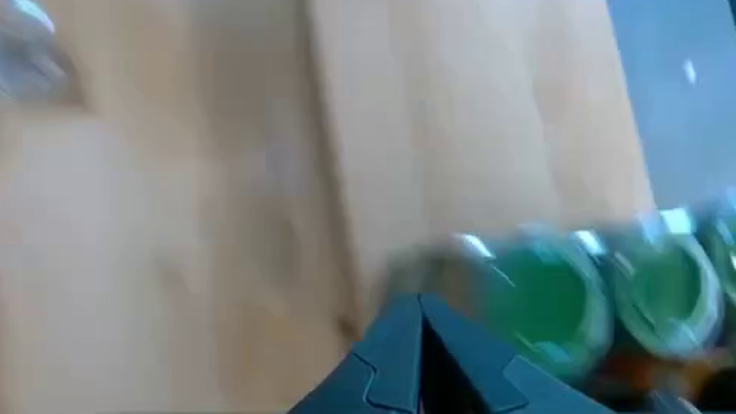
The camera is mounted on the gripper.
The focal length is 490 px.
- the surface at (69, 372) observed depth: 0.237 meters
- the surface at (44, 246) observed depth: 0.244 meters
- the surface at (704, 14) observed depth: 1.577 meters
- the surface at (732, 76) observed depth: 1.561 meters
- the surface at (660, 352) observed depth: 0.154 meters
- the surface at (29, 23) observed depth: 0.218 meters
